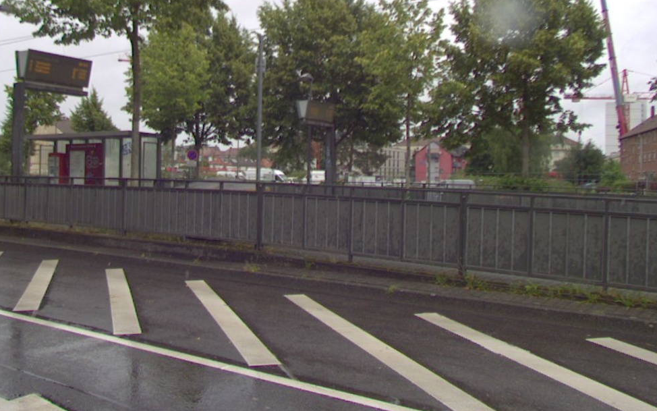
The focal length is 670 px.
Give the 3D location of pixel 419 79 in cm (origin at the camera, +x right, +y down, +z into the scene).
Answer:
(261, -361, 2030)

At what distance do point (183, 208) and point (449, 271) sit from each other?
4122mm

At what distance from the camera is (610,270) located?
23.7 ft

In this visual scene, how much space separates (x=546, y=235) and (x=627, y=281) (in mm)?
828

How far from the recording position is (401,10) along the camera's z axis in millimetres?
20708

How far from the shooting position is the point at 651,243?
7081mm

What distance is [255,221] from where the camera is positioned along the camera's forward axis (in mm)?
9443

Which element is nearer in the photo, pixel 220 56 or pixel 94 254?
pixel 94 254

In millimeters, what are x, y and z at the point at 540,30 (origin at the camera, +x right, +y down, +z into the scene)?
(9600, -7874, 32645)

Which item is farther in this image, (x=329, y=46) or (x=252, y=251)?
(x=329, y=46)

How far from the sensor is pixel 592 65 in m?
30.7

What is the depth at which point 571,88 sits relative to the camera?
103ft

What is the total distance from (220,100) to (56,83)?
2542 cm

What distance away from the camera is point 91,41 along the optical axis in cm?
1222

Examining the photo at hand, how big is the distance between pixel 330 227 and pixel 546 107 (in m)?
25.8

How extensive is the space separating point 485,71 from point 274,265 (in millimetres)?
25110

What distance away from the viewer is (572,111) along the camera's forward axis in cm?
3119

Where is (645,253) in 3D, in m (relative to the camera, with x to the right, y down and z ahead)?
(2.97, 0.42, 7.11)

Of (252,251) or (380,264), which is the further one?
(252,251)

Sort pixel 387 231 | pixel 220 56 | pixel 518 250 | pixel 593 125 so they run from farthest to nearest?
1. pixel 220 56
2. pixel 593 125
3. pixel 387 231
4. pixel 518 250

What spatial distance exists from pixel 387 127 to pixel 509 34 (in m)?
8.68

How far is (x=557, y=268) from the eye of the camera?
7.50 metres

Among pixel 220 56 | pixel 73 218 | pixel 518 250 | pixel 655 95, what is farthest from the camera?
pixel 220 56
